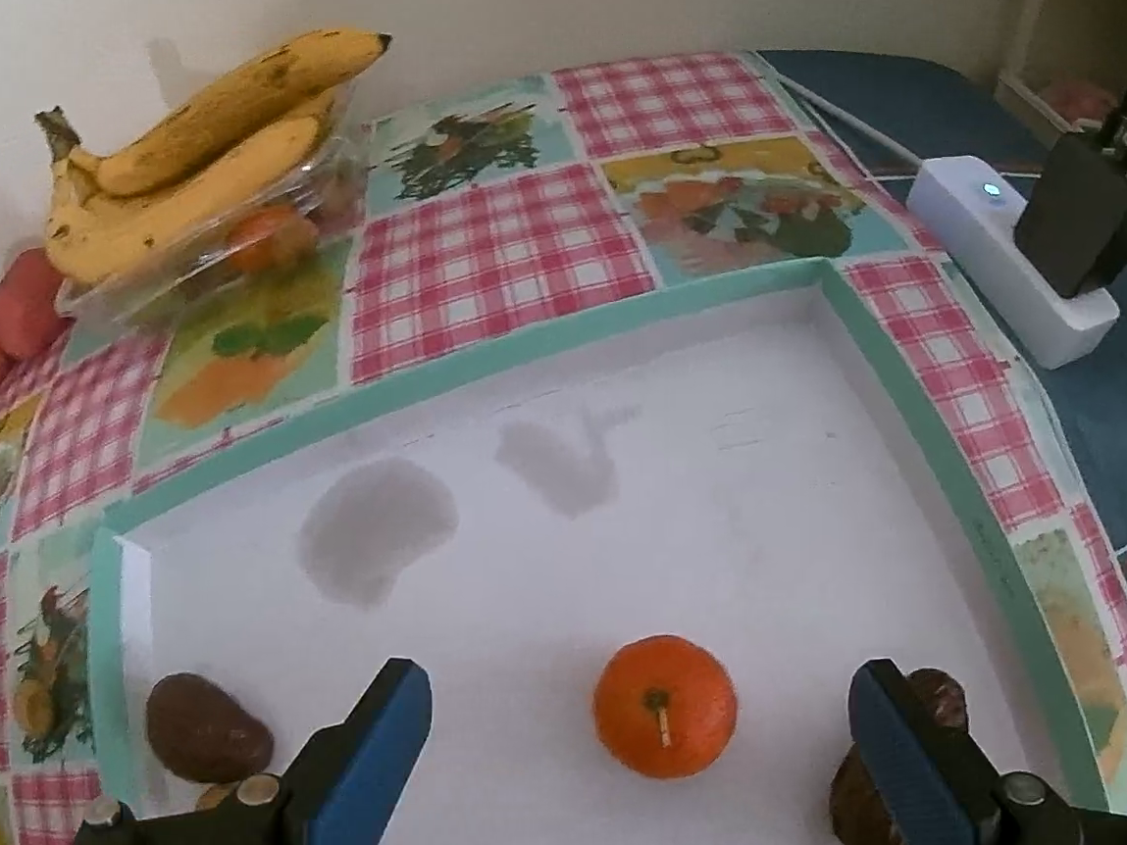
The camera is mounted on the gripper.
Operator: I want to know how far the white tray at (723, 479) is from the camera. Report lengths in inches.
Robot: It's roughly 7.2 in from the lens.
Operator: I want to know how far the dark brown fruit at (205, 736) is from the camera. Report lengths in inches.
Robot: It's roughly 5.2 in from the lens.
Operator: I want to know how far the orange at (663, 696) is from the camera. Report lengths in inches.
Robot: It's roughly 5.1 in from the lens.
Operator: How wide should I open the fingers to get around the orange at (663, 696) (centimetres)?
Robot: Just about 3.4 cm.
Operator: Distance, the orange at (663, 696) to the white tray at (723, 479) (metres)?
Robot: About 0.075 m apart.
